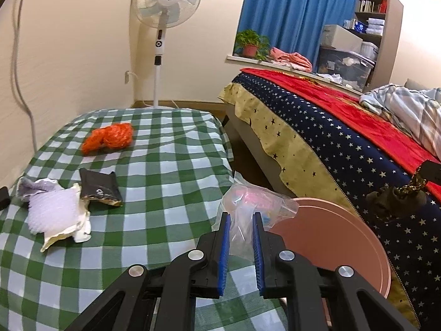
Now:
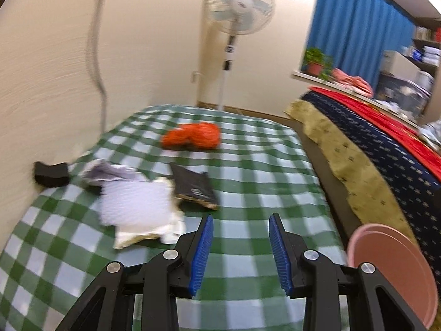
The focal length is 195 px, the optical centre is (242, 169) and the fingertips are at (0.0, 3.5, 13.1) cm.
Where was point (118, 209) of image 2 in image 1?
[39, 218]
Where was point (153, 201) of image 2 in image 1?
[64, 206]
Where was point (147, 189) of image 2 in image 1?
[61, 196]
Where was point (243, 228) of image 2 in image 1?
[142, 220]
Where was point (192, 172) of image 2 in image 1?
[101, 174]
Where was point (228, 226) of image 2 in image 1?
[128, 220]
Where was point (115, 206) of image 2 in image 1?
[37, 216]
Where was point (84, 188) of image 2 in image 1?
[20, 206]
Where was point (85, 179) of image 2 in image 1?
[19, 198]
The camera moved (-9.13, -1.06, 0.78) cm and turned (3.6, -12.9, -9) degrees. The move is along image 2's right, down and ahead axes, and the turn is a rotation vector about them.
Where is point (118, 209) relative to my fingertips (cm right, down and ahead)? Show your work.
Same point in image 1: (39, 218)
Lens distortion: significant, but it mostly cancels in the depth
Corrected for the turn = (39, 218) rotated by (-3.6, 12.9, 9) degrees = (108, 197)
Parallax in y = 197 - 209 = -12 px
Pixels from centre = 197 - 169 = 28 px
Depth = (focal length * move down - pixels from centre * move ahead) / parallax = (195 * (-1.06) - 28 * 0.78) / (-12) = (-206.7 - 21.84) / (-12) = -228.54 / (-12) = 19.0 cm
Right of the camera: about -14.4 cm
Down from the camera: about 4.7 cm
Offset = (right, down, depth) - fingertips = (-14.4, 4.7, 19.0) - (0.0, 3.5, 13.1) = (-14.4, 1.2, 5.9) cm
If I closed now, would that point be between the fingertips? no
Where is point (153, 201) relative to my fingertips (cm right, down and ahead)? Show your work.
Same point in image 1: (64, 206)
Lens distortion: too large to triangulate
Estimated depth: about 20.9 cm
Right of the camera: about -10.3 cm
Down from the camera: about 3.6 cm
Offset = (right, down, depth) - fingertips = (-10.3, 3.6, 20.9) - (0.0, 3.5, 13.1) = (-10.3, 0.1, 7.8) cm
If I closed now, would that point be between the fingertips? no
